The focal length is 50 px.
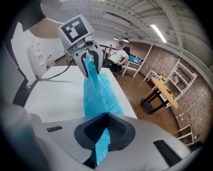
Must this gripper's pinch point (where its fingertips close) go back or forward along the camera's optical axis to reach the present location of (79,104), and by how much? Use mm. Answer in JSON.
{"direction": "forward", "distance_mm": 86}

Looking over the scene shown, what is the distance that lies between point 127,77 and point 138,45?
147.66 inches

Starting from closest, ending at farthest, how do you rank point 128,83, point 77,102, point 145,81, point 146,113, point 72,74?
1. point 77,102
2. point 72,74
3. point 146,113
4. point 128,83
5. point 145,81

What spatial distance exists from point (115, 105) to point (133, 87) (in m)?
1.90

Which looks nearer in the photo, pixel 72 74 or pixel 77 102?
pixel 77 102

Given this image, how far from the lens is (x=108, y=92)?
10.97 inches

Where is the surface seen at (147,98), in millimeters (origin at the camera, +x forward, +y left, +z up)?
(1105, -1069, -324)

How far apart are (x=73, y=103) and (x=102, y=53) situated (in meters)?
0.23

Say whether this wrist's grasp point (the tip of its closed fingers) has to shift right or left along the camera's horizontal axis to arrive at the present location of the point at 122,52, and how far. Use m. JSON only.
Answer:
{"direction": "right", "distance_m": 0.462}

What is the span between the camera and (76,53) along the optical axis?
5.08 inches

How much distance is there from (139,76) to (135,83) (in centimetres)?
126.1

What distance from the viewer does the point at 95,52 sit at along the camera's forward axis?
0.15 metres

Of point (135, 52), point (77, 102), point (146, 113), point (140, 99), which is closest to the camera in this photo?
point (77, 102)

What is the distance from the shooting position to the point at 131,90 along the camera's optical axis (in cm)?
164.7

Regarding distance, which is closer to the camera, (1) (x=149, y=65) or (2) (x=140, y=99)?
(2) (x=140, y=99)

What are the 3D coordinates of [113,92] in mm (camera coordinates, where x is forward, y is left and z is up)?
(286, -38, -36)

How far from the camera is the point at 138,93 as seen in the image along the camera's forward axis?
1597mm

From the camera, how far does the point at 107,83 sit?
33.2 centimetres

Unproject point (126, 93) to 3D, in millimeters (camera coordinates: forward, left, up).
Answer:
(1479, -593, -221)

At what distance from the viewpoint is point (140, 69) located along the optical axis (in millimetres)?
3445

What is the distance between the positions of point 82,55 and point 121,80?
194.0cm

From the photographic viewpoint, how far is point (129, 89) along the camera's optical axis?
5.544 ft

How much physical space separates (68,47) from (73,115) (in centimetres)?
22.3

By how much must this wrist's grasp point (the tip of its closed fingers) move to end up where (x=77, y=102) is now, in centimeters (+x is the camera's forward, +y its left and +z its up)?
(8.7, 12.3, -1.7)

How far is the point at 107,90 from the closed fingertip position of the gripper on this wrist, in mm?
181

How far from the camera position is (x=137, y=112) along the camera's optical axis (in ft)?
3.52

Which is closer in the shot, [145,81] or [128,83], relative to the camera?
[128,83]
